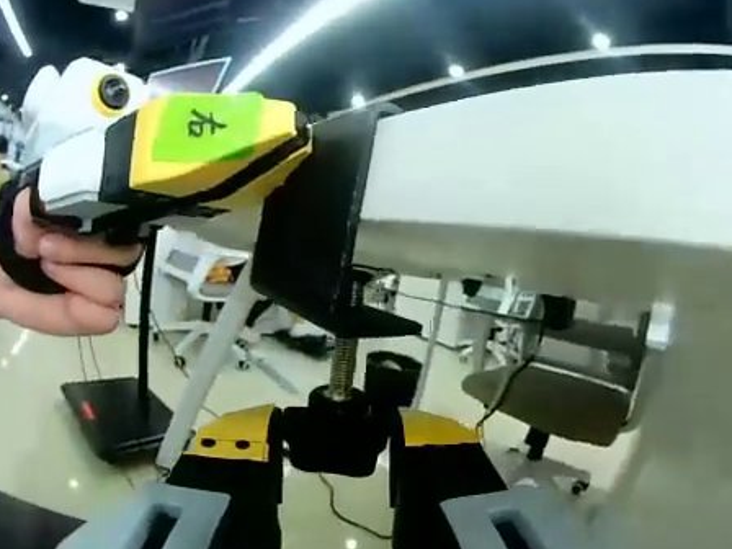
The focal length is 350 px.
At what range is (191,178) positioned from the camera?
8.2 centimetres

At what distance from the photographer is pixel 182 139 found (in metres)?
0.08

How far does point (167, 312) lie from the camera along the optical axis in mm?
1675

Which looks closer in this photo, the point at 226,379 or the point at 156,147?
the point at 156,147

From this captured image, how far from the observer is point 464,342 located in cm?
302.2

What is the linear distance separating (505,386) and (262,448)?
66.5 cm

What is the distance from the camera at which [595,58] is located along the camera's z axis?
2125 millimetres

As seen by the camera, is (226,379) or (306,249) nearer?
(306,249)

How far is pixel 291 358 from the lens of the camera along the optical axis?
78.68 inches

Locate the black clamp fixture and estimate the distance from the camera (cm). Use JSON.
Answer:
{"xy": [312, 234], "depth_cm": 8.4}

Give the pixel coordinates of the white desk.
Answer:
[589, 175]

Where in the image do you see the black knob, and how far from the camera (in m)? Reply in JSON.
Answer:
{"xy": [334, 422], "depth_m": 0.103}

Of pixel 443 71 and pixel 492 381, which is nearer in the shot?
pixel 492 381

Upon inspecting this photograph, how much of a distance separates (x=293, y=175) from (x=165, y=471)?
1.04 metres

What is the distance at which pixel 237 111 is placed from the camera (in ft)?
0.25

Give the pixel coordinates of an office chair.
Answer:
[546,397]

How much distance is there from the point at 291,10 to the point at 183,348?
10.537 feet

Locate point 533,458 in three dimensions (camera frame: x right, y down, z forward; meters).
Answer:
(0.540, 0.597, 0.900)

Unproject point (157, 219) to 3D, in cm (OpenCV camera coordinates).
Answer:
(-8.9, -2.2, 12.7)

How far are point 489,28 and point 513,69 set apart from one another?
47.7cm

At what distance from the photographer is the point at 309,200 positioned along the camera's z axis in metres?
0.09
